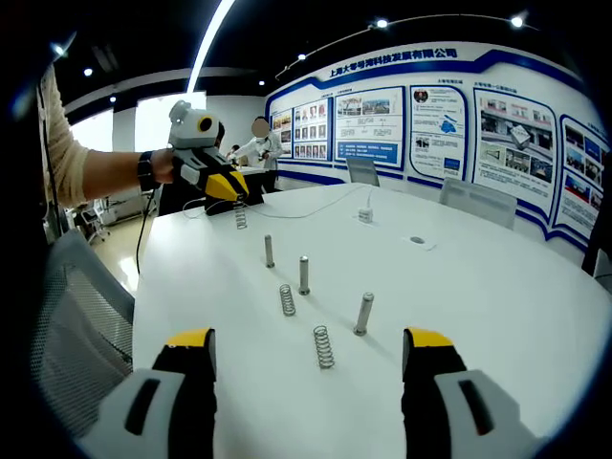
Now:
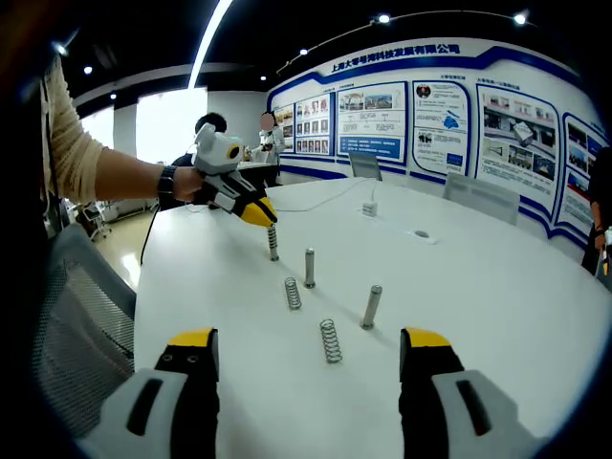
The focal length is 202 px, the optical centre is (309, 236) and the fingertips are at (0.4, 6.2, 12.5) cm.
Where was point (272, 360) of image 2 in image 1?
[267, 364]
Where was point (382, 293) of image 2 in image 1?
[374, 300]
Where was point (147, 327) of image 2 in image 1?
[146, 331]
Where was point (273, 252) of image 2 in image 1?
[268, 259]
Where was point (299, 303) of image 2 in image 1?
[293, 310]
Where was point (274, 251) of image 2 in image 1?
[270, 258]
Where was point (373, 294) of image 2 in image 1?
[365, 301]
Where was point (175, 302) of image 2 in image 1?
[173, 306]
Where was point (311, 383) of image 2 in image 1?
[305, 387]
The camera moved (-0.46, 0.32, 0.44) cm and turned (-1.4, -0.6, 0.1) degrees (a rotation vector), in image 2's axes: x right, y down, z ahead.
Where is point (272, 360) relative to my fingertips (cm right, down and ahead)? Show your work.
Same point in image 1: (267, 364)
Lens distortion: too large to triangulate
Depth by eye: about 17.2 cm
Right of the camera: about -3.8 cm
Down from the camera: about 12.3 cm
Offset = (right, down, depth) - fingertips = (-3.8, 12.3, 17.2) - (0.4, 6.2, 12.5) = (-4.2, 6.1, 4.7) cm
Would closing now pinch that exact spot? no
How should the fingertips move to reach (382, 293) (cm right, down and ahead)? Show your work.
Same point in image 1: (374, 300)
Lens distortion: small
Without the rotation = (374, 300) rotated by (1.4, 0.6, -0.1) degrees = (376, 295)
Disparity in x = 376 - 382 = -6 px, too small to triangulate
Depth by eye: about 26.7 cm
Right of the camera: about 10.4 cm
Down from the camera: about 8.0 cm
Offset = (right, down, depth) - fingertips = (10.4, 8.0, 26.7) - (0.4, 6.2, 12.5) = (10.0, 1.8, 14.2) cm
Would closing now pinch that exact spot? no
